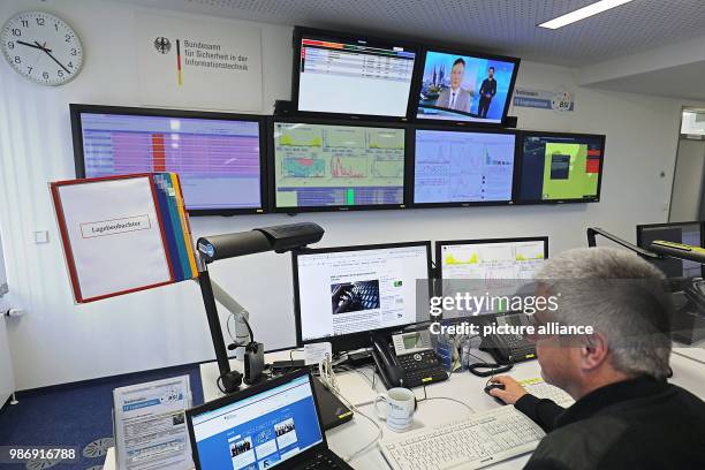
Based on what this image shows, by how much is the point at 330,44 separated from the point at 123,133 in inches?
57.9

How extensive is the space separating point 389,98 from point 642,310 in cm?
258

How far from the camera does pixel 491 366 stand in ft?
5.24

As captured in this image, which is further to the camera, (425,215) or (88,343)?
(425,215)

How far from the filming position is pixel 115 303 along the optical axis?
106 inches

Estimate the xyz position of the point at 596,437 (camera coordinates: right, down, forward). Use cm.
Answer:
(44, 37, 72)

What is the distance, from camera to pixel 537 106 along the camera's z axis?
381 centimetres

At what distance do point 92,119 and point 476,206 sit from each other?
2.99 metres

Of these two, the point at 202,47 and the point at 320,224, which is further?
the point at 320,224

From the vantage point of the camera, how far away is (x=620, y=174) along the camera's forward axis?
435cm

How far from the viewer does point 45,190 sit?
2.45 meters

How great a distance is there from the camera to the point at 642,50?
133 inches

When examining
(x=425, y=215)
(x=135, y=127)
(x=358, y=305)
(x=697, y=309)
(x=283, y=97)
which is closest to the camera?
(x=358, y=305)

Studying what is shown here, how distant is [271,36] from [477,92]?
172cm

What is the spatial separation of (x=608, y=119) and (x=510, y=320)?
137 inches

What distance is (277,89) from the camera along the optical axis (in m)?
2.92

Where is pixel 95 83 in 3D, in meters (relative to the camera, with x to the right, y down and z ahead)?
(-1.62, -0.95, 2.49)

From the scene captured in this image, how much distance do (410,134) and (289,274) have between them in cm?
149

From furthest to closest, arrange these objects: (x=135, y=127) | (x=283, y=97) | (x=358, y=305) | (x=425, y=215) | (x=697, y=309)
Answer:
(x=425, y=215) > (x=283, y=97) > (x=135, y=127) > (x=697, y=309) > (x=358, y=305)

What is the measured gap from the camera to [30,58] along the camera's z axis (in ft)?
7.63

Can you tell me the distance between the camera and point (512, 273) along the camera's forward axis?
5.90 feet

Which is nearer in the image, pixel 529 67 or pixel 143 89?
pixel 143 89

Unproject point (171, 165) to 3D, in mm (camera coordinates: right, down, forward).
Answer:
(-1200, -461, 2619)
